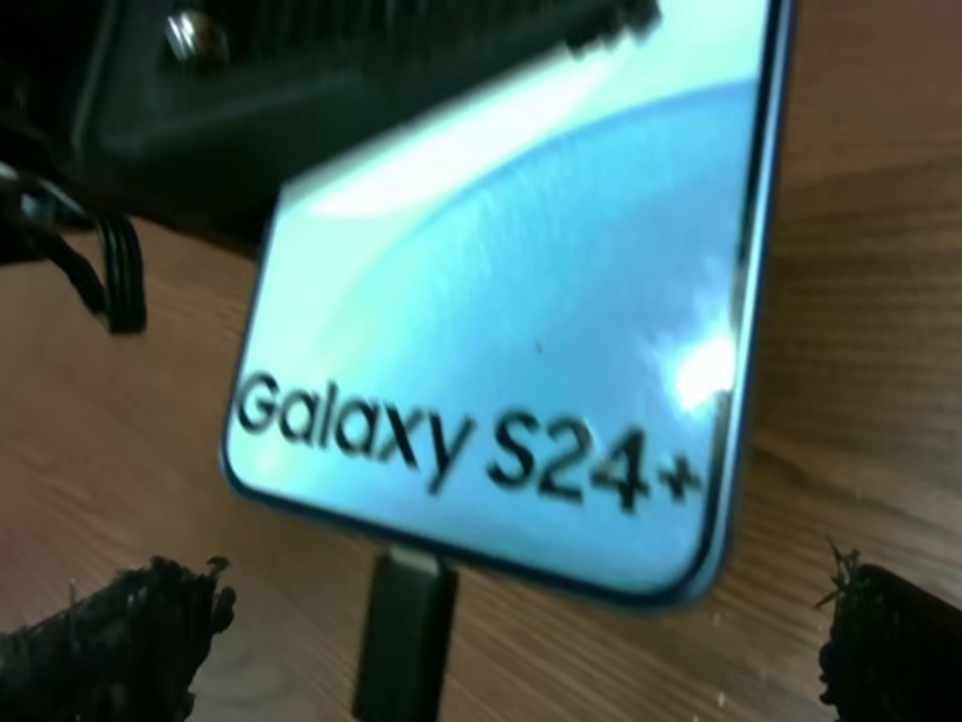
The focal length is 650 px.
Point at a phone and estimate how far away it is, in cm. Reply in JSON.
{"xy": [490, 402], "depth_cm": 7.8}
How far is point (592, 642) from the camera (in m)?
0.223
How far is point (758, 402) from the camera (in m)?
0.230
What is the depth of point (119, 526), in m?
0.415
